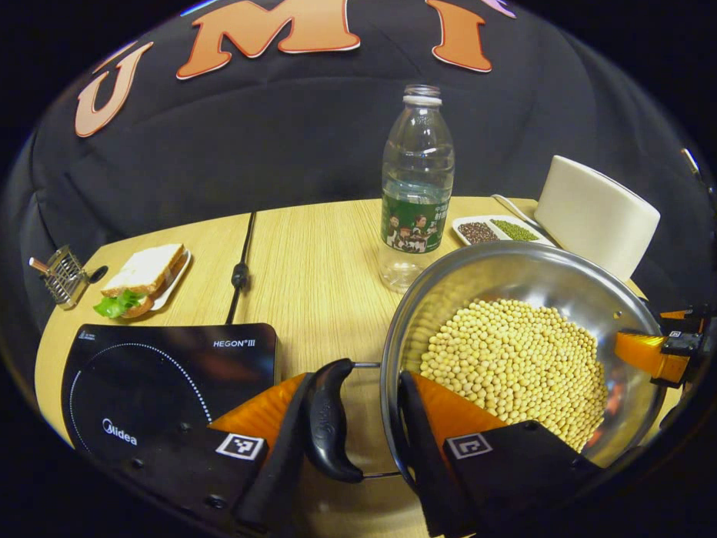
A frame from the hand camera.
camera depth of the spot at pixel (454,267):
17.5 centimetres
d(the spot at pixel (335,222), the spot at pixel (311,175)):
14.9 centimetres
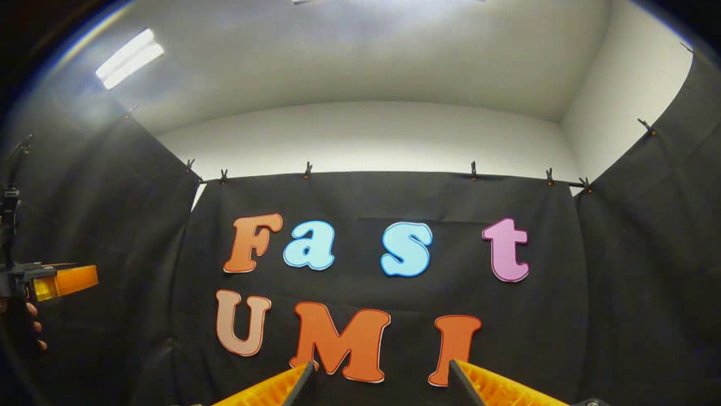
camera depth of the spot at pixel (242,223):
114.7 centimetres
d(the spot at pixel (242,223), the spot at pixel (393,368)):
93.7 centimetres
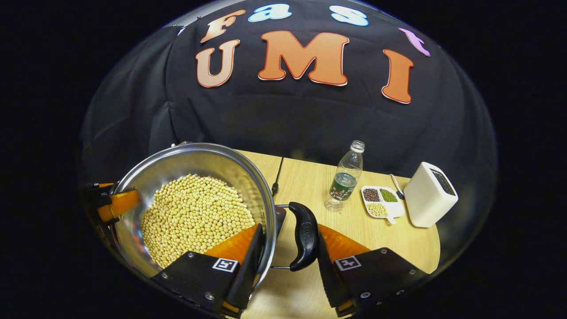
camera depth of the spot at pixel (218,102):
58.5 centimetres
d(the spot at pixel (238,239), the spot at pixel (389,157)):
75.3 centimetres
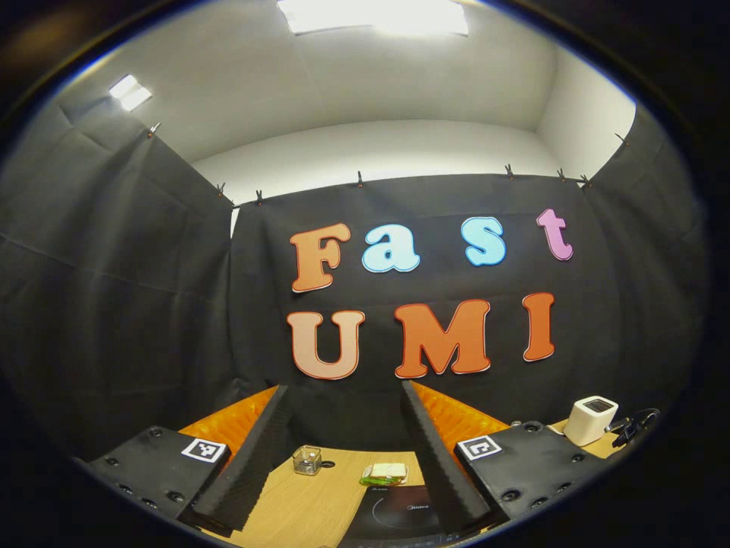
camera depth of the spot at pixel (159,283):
57.0 centimetres
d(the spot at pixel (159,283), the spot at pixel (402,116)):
264.8 centimetres
